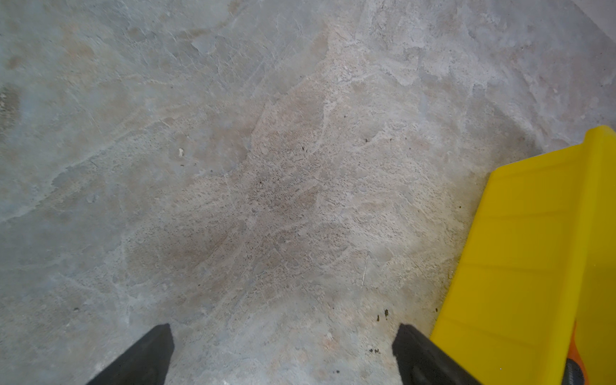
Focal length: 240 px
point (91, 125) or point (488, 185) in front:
point (91, 125)
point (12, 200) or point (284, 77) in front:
point (12, 200)
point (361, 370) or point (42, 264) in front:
point (42, 264)
